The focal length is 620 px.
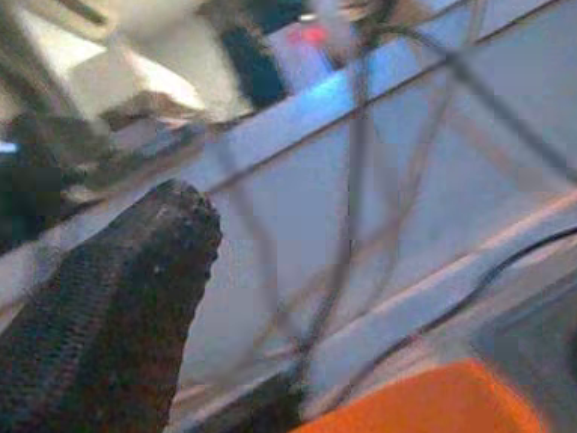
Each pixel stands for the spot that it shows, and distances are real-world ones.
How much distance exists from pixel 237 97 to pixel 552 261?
32.5cm

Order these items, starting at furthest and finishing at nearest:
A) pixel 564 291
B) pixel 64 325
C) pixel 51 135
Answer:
pixel 51 135 > pixel 564 291 > pixel 64 325

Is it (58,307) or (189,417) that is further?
(189,417)

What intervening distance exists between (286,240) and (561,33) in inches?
11.85

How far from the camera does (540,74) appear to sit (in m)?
0.507

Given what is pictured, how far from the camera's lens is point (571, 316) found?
1.420ft

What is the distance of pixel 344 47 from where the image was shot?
1.684 feet

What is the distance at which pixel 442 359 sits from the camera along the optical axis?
18.75 inches

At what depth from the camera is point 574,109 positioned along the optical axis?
0.513m

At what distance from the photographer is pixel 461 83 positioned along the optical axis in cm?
50.8

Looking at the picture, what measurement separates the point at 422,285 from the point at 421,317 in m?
0.028

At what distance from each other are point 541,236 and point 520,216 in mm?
25

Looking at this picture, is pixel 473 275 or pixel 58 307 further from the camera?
pixel 473 275

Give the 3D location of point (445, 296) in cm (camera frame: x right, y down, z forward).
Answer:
(14.0, 7.2, 53.6)

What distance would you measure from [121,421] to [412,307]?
486 millimetres

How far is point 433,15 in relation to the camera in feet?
1.591

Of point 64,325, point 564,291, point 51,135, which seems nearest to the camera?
point 64,325

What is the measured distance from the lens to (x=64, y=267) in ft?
0.255

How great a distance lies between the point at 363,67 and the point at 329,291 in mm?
195

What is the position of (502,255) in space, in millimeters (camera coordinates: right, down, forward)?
(193, 36, 534)

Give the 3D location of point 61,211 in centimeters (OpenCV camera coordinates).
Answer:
(-19.1, -0.5, 53.8)

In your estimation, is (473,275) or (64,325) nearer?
(64,325)

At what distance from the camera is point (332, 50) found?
0.534 meters
